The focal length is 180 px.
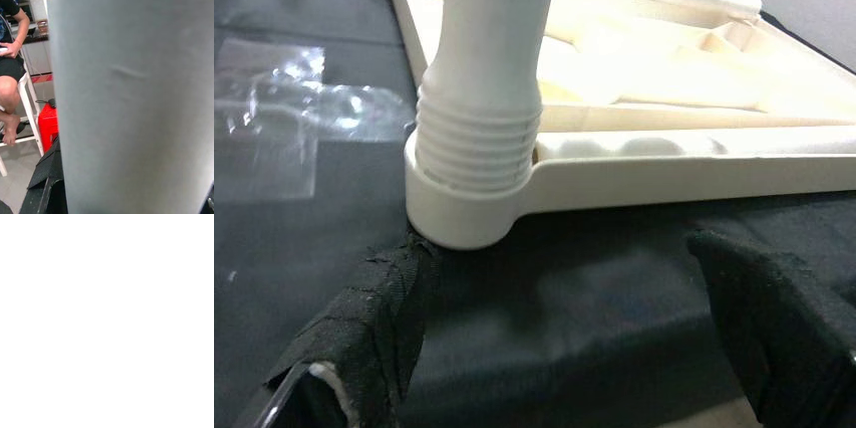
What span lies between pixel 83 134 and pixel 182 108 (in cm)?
2.6

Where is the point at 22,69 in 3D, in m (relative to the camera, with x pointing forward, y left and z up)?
(1.123, 0.542, 0.242)

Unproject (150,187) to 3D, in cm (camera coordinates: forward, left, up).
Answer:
(5.5, -1.3, -2.4)

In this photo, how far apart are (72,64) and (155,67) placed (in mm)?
20

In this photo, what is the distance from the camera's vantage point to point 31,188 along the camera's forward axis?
0.061 meters

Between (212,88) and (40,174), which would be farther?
(40,174)

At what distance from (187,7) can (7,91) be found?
1.101m

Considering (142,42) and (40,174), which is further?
(40,174)

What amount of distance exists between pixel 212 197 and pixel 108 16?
0.067 metres

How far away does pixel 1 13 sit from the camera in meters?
1.012

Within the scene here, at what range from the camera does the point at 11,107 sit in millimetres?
1030

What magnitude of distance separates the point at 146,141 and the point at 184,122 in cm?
1.0

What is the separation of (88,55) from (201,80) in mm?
26

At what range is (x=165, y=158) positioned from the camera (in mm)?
50

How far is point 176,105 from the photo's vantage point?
4.3cm

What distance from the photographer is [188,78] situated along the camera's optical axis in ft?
0.135

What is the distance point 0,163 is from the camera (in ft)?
3.890

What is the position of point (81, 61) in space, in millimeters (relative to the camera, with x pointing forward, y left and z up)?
(42, 6, 11)

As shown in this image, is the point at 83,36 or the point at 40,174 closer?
the point at 83,36

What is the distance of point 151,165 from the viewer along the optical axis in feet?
0.167

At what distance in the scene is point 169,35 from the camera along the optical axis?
0.125 feet
